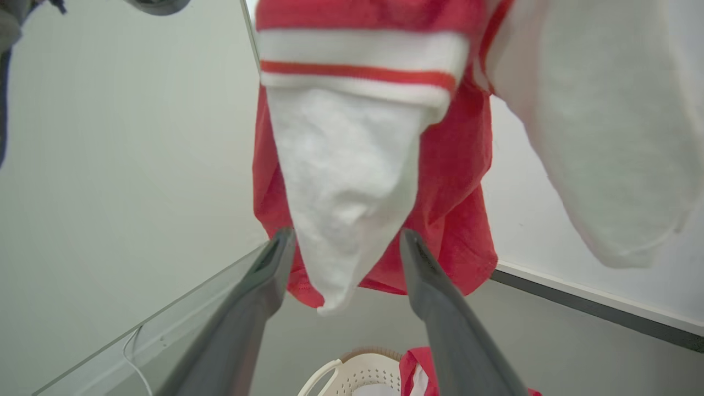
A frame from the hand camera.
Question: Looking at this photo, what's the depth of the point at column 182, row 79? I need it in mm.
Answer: ~591 millimeters.

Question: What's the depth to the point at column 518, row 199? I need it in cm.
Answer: ~59.3 centimeters.

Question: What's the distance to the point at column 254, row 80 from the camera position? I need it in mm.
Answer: ~715 millimeters.

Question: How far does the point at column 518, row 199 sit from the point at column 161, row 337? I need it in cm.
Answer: ~93.6 centimeters.

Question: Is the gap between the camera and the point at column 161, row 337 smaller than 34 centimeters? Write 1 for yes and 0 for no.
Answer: 0

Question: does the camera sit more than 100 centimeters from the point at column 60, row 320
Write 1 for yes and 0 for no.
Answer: 0

